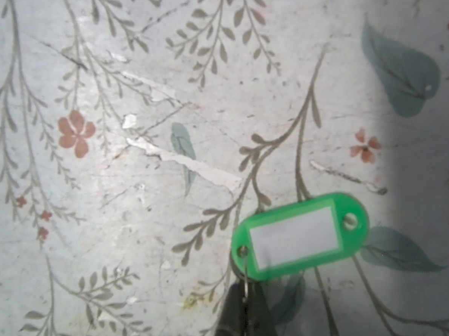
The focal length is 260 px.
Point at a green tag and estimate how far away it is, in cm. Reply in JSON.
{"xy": [286, 240], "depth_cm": 9.3}
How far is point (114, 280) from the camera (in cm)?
9.7
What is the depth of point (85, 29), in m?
0.09
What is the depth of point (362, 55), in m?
0.09
